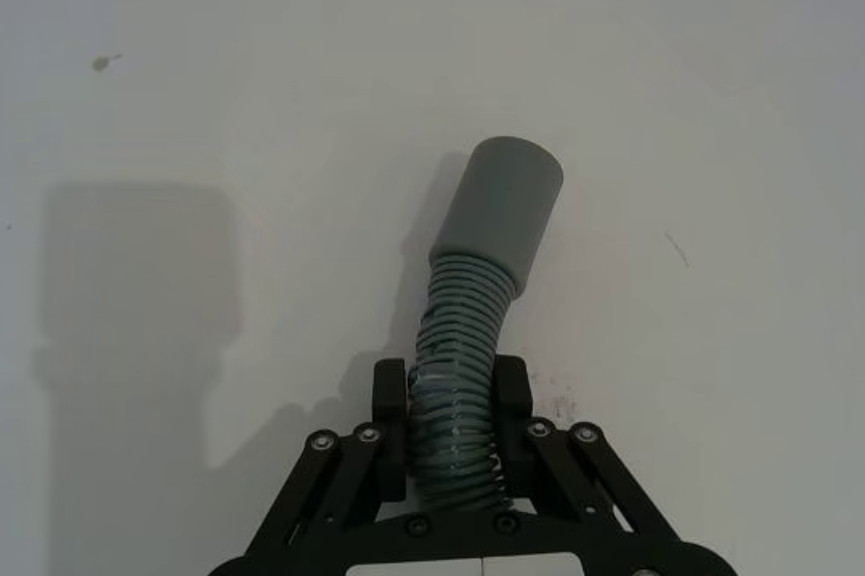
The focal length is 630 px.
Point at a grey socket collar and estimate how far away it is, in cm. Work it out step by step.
Position in the image: (496, 210)
Endpoints: (456, 193), (545, 230)
Size in pixels = sqrt((545 - 456)**2 + (230 - 193)**2) = 96 px
True size ~ 2.6 cm
Distance from the camera = focal length * true size / size in pixels = 630 * 2.6 / 96 = 17.1 cm
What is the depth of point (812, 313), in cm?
18.2
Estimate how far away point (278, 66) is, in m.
0.19
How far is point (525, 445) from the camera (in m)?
0.15
